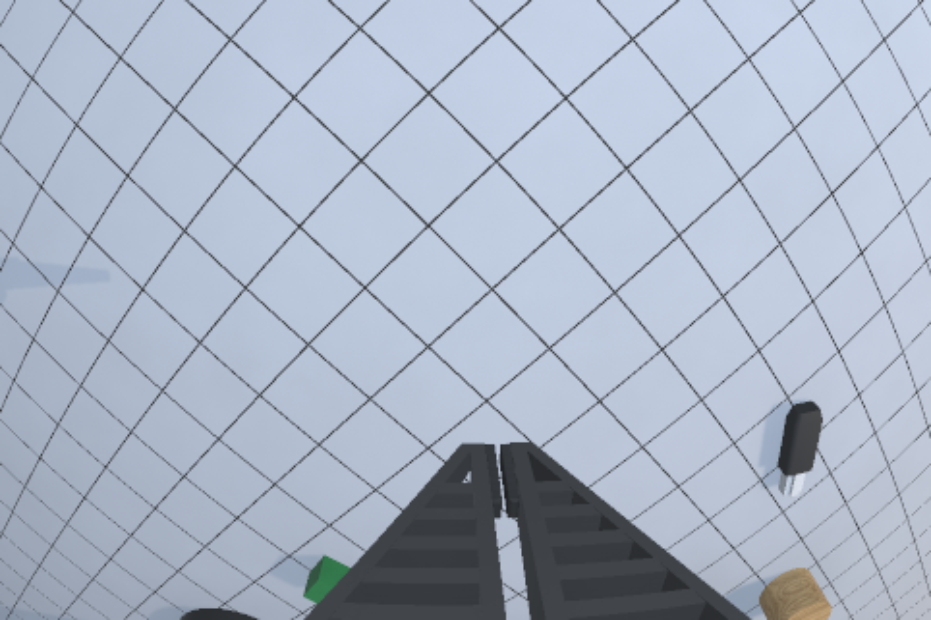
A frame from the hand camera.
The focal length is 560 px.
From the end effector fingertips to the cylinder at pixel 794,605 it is 28.2 cm.
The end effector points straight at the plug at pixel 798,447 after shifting 16.1 cm right and 7.3 cm down.
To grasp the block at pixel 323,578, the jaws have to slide left.
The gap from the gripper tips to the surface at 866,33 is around 23.4 cm.
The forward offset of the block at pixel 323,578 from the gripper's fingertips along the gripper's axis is 9.9 cm.
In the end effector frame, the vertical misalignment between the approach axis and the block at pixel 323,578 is 14.7 cm down.
